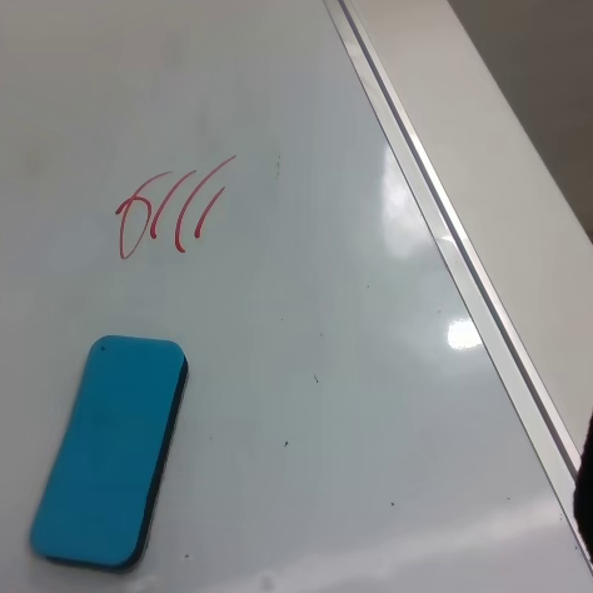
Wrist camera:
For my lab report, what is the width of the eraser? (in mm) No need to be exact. approx. 55 millimetres
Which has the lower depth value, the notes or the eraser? the eraser
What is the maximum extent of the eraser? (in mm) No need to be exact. approx. 121 millimetres
